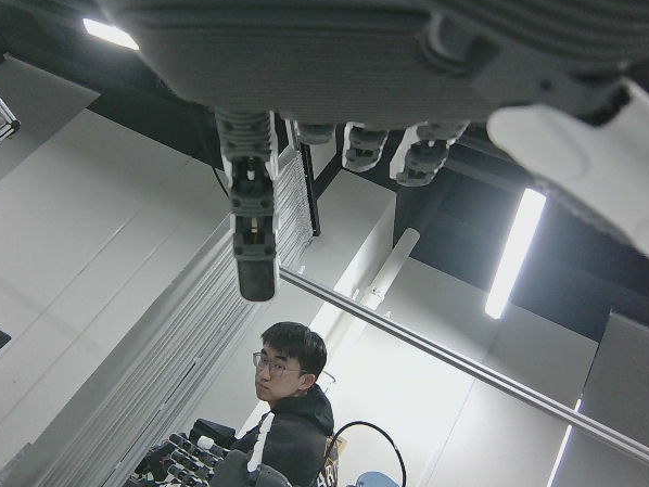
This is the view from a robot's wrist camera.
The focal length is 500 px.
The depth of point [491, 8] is 63 mm.
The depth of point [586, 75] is 69 mm.
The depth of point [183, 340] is 1279 mm.
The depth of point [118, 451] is 1177 mm.
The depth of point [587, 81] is 70 mm.
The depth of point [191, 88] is 87 mm.
